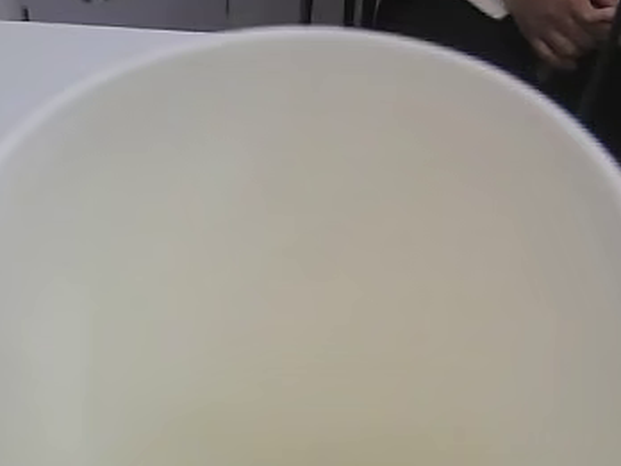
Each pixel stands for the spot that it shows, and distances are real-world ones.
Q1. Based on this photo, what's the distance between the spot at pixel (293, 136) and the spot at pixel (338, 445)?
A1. 2 inches

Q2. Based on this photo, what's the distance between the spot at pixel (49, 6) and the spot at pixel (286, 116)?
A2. 59 inches

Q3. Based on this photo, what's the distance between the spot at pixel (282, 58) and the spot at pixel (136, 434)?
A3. 2 inches

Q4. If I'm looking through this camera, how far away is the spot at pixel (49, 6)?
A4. 59 inches

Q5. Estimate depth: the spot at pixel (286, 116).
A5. 4 inches

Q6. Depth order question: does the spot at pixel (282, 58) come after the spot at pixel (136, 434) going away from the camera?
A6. no

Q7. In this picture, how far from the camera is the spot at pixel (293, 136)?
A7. 4 inches

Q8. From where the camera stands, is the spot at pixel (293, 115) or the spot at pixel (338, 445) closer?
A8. the spot at pixel (293, 115)

